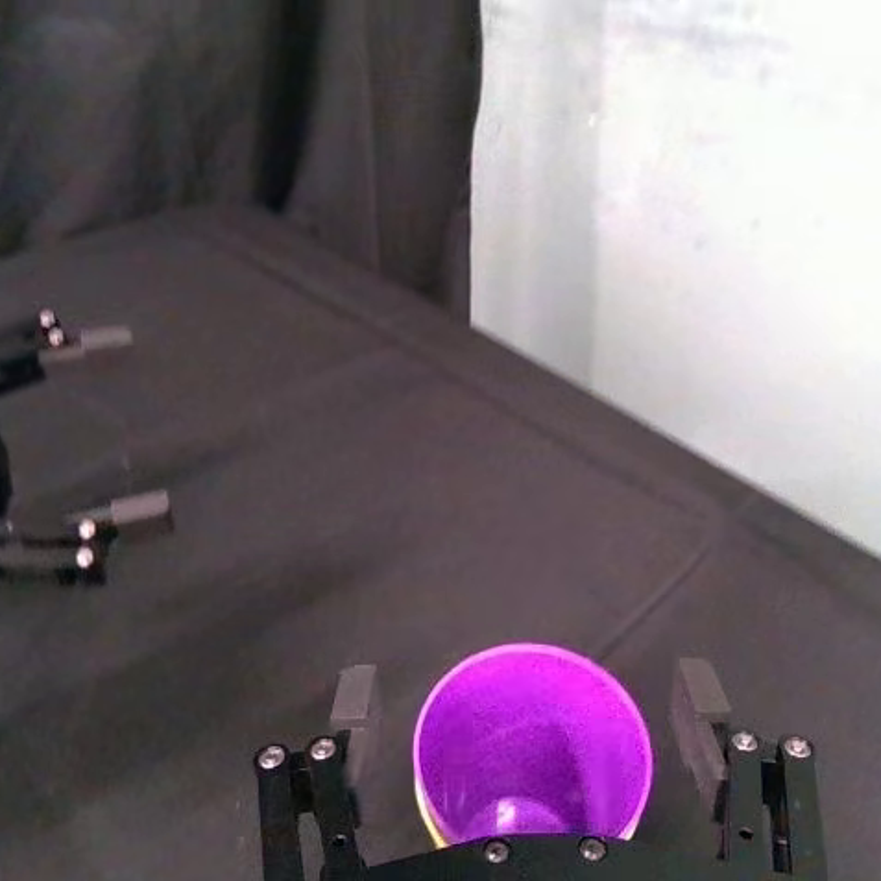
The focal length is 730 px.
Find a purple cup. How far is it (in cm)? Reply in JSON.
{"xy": [532, 741], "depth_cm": 23.9}
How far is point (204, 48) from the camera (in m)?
0.638
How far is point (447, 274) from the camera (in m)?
0.736
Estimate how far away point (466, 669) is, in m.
0.213
